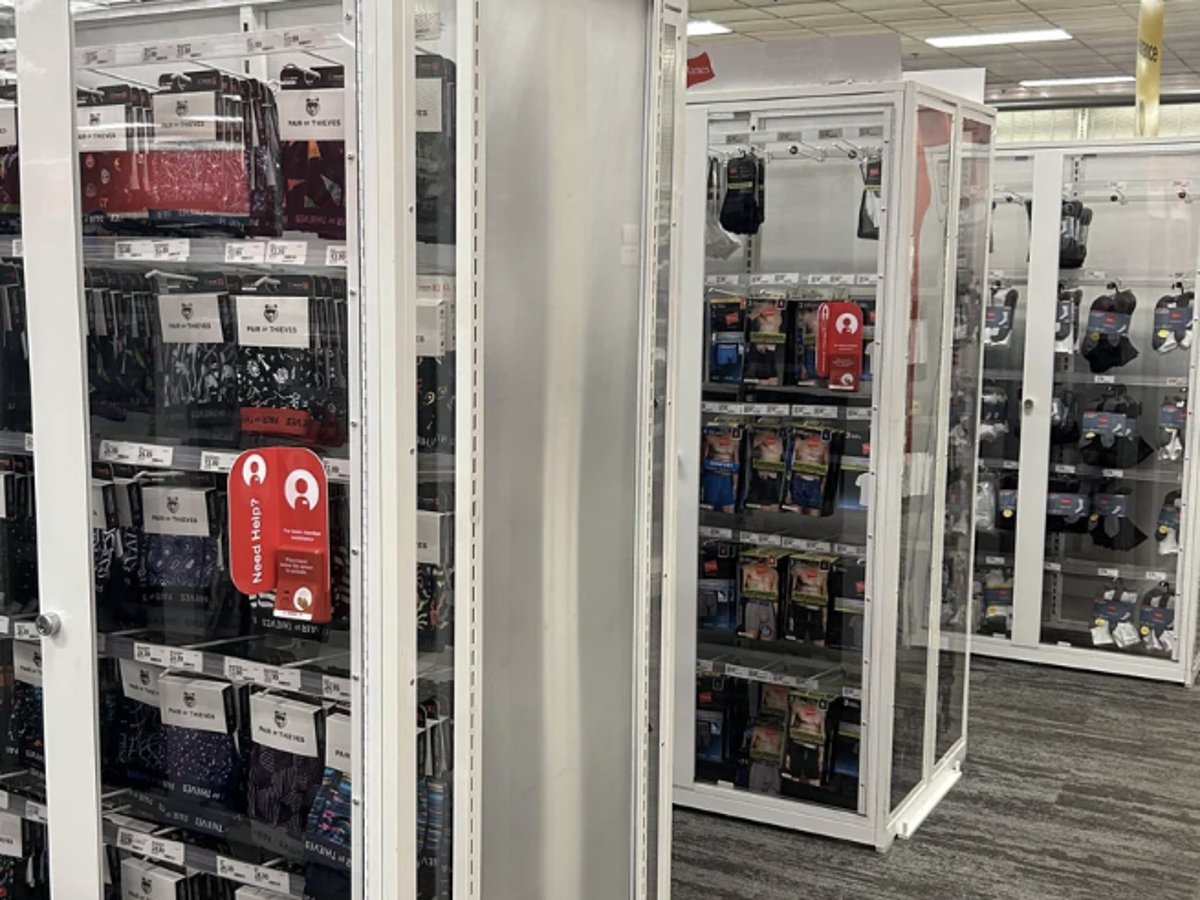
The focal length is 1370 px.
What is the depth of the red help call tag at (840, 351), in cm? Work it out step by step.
Opposite edges: (842, 300), (839, 390)
Real size ~ 27.9 cm
Size in pixels = sqrt((842 - 839)**2 + (390 - 300)**2) = 90 px
Depth = focal length * real size / size in pixels = 1370 * 27.9 / 90 = 424.7 cm
